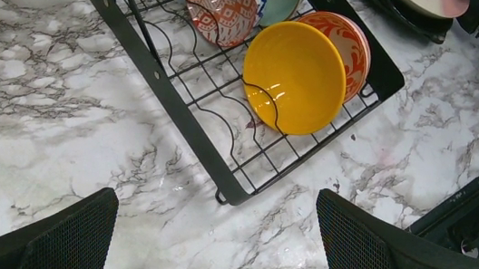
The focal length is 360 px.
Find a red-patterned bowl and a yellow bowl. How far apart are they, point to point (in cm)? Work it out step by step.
Red-patterned bowl: pixel (337, 27), depth ≈ 38.9 cm
Yellow bowl: pixel (293, 65), depth ≈ 40.0 cm
Gap in the image plane ≈ 6.1 cm
Depth gap = 40.0 - 38.9 = 1.1 cm
Distance = √(gap in the image plane² + depth gap²) = √(6.1² + 1.1²) = 6.2 cm
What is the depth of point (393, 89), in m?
0.467
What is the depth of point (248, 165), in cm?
42.1
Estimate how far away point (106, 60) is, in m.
0.404
